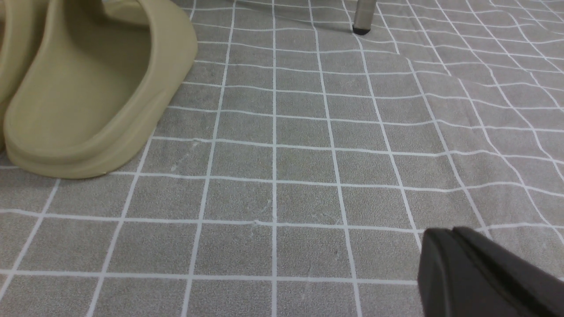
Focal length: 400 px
Euclidean distance the rack leg @ x=363, y=18 to the olive slippers @ x=88, y=87 = 31.2 cm
true distance the surface at x=122, y=116 to the surface at x=384, y=286 = 20.5 cm
measured distance the surface at x=178, y=64 to the surface at x=49, y=187 = 14.4 cm
range to the rack leg @ x=363, y=18 = 47.4 cm
nearer of the olive slippers @ x=88, y=87 and the surface at x=384, y=286 = the surface at x=384, y=286
nearest to cam (the surface at x=133, y=123|the surface at x=178, y=64) = the surface at x=133, y=123
